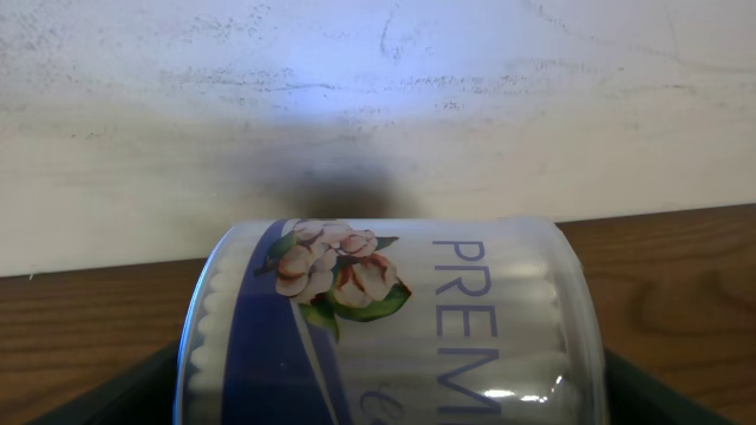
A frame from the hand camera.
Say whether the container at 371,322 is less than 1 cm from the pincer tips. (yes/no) no
